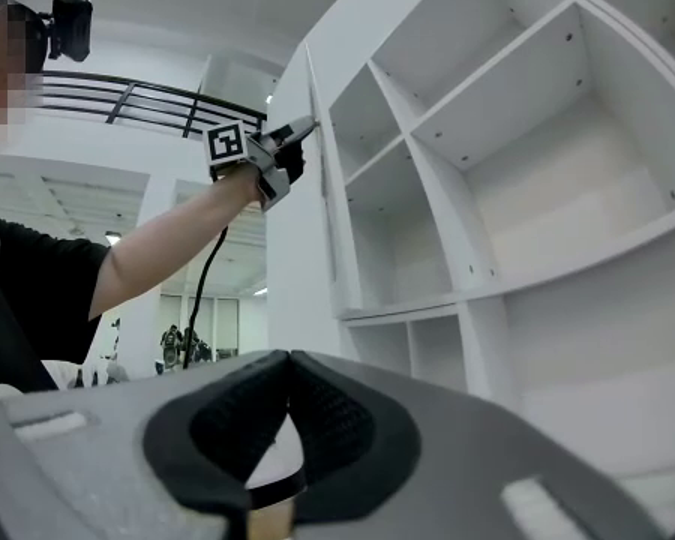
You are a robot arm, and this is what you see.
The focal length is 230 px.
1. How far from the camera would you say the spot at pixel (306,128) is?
The camera is 333 mm from the spot at pixel (306,128).
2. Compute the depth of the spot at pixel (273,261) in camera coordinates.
Its depth is about 1564 mm.
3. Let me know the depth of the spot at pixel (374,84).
Looks like 560 mm.
